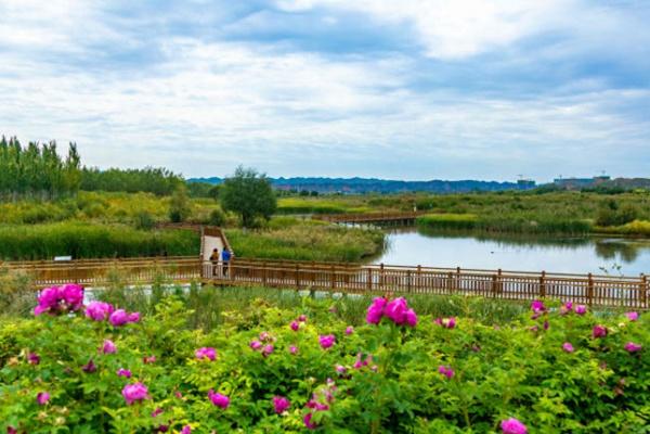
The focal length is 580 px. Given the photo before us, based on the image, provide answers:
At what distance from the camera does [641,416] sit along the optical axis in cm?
416

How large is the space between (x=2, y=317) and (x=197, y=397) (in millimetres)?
8808

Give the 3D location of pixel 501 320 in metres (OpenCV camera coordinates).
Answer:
(4.18, 2.45, 13.81)

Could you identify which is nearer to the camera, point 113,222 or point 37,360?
point 37,360

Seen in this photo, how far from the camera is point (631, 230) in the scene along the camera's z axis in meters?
54.8

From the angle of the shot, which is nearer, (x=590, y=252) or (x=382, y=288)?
(x=382, y=288)

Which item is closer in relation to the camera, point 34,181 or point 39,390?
point 39,390

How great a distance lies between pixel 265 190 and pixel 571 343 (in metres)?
40.5

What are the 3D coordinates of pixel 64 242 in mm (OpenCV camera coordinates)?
(-13319, 1301, 29766)

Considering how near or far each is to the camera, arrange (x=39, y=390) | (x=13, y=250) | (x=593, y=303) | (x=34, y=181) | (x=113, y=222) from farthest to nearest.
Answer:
(x=34, y=181) → (x=113, y=222) → (x=13, y=250) → (x=593, y=303) → (x=39, y=390)

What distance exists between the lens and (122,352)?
3.79 metres

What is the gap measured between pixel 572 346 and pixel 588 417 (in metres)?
0.58

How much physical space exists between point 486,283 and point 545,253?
26.7 m

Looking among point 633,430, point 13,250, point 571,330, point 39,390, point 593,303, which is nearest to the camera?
point 39,390

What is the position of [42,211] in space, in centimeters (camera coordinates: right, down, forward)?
(-2175, -46, 4488)

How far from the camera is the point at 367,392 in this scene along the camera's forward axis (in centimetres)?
349

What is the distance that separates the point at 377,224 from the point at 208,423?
68392 mm

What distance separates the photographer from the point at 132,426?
125 inches

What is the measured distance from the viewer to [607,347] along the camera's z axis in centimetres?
511

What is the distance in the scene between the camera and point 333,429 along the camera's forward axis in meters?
3.41

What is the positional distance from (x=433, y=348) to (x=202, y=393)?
1939 millimetres

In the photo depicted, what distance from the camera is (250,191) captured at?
44156 mm

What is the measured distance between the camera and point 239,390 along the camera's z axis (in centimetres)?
428
